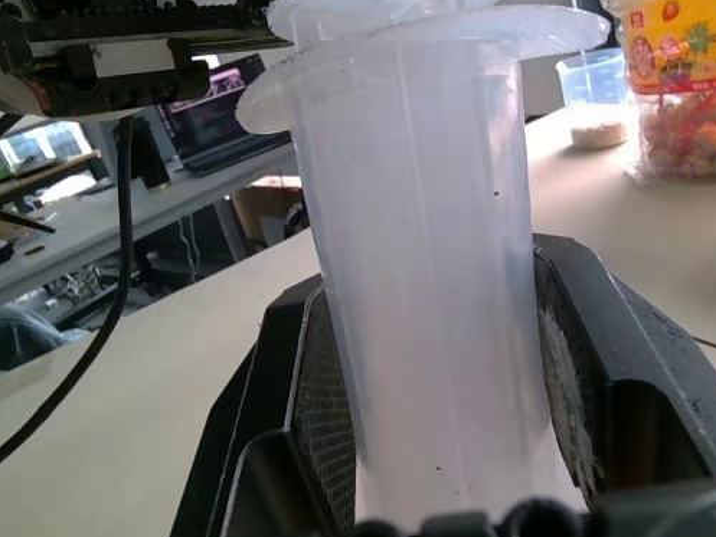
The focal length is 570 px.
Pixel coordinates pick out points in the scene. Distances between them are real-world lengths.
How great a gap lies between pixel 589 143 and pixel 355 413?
61.2cm

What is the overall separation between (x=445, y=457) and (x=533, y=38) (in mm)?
62

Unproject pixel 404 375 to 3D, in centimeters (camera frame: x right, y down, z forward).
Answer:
(0.7, 1.5, 8.2)

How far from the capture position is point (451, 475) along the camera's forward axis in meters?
0.089

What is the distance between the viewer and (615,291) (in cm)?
7.1

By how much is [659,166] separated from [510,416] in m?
0.483

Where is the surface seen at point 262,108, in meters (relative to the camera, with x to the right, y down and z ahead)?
(-0.014, -0.023, 0.083)

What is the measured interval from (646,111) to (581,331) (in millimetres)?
480

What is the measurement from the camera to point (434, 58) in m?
0.068

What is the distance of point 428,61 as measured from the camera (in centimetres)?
6.9

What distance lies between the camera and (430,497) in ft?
0.296

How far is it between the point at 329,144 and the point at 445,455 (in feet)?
0.163

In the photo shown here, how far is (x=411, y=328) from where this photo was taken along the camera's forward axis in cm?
7.9

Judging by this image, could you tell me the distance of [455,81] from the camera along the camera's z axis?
0.070 m

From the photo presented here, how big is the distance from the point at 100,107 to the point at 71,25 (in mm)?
17

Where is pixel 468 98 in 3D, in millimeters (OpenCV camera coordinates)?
(14, -22, 71)

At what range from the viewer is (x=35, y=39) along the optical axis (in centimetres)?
11.2

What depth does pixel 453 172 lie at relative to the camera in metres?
0.073
